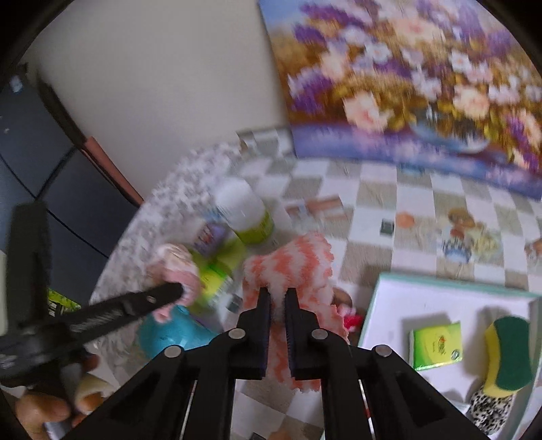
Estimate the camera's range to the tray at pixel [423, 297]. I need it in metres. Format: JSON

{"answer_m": 0.199}

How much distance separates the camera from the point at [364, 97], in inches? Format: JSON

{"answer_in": 10.7}

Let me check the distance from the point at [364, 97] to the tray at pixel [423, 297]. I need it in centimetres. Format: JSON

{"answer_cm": 32.1}

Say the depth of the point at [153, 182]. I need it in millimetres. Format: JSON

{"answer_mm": 1104}

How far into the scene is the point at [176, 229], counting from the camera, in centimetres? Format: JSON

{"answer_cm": 43.8}

